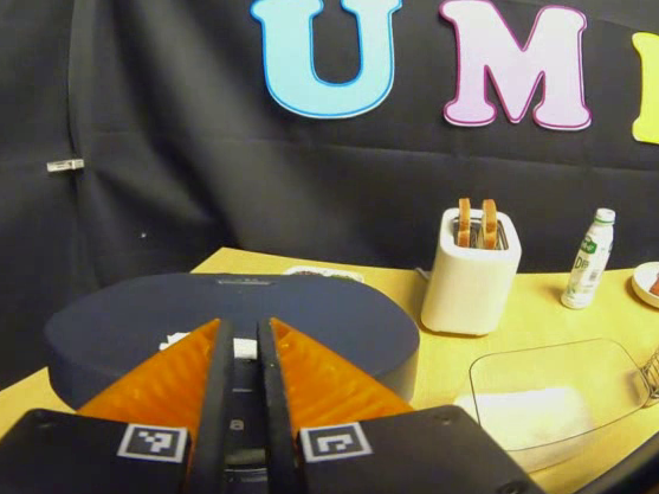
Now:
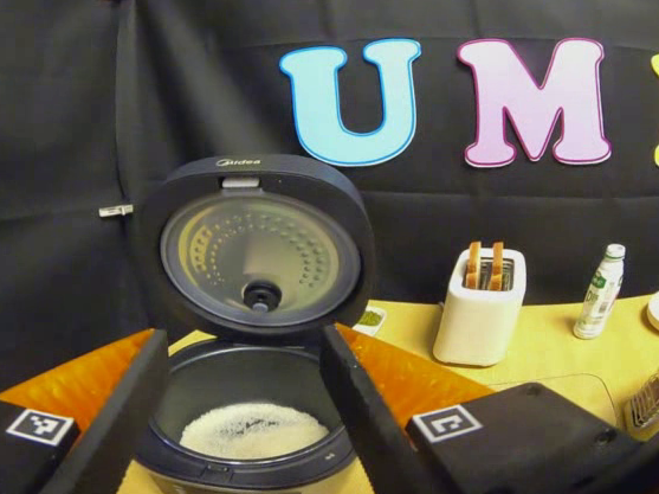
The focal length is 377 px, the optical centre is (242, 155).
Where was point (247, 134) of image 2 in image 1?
[211, 82]
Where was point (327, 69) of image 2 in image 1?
[301, 16]
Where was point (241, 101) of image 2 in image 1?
[207, 47]
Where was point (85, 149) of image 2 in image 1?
[35, 99]
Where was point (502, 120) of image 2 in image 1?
[483, 78]
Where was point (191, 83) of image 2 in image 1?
[152, 29]
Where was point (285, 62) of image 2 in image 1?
[257, 7]
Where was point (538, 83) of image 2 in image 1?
[521, 45]
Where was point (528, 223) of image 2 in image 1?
[507, 187]
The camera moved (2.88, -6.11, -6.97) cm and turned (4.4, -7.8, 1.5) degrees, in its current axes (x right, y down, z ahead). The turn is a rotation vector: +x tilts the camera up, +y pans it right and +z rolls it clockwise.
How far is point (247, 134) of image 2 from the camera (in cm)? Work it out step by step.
Same point in image 1: (211, 82)
Lens distortion: too large to triangulate
Depth by eye: about 93.7 cm
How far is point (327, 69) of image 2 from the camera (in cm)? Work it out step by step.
Same point in image 1: (301, 16)
Lens distortion: too large to triangulate
Depth by eye: about 83.8 cm
